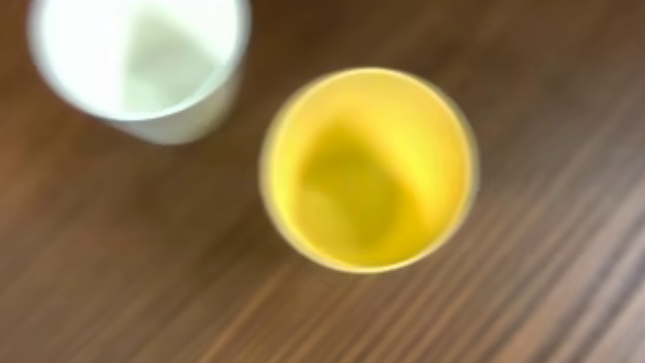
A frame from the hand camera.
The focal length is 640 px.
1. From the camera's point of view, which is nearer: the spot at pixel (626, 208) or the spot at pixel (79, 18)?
the spot at pixel (79, 18)
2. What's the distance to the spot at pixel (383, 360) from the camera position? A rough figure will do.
306 mm
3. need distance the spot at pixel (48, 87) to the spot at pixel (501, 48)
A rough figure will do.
232 mm
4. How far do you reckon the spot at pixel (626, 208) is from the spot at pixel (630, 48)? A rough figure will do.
83 mm
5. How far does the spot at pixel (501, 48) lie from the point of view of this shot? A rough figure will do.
338 mm
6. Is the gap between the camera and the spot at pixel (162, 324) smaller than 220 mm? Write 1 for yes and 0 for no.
0
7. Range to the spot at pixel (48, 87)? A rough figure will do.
321 mm
